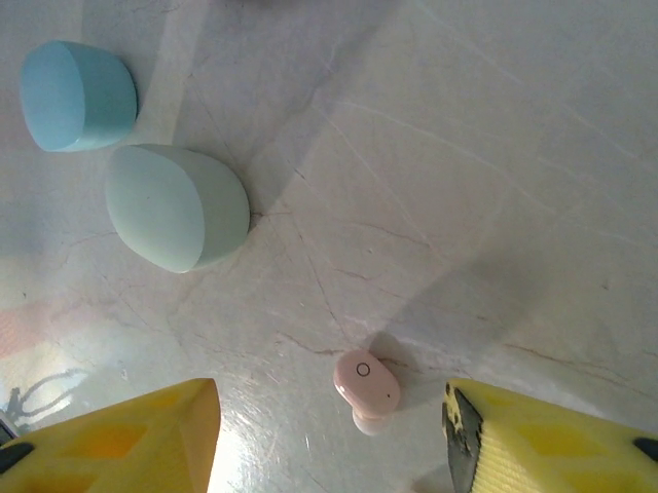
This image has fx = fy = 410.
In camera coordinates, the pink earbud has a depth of 12 cm.
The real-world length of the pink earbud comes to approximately 2 cm.
